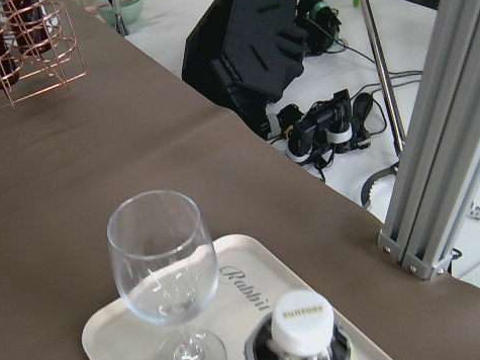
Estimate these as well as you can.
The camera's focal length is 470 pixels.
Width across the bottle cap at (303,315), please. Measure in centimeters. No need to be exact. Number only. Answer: 3
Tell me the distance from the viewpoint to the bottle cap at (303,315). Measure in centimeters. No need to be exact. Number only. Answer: 27
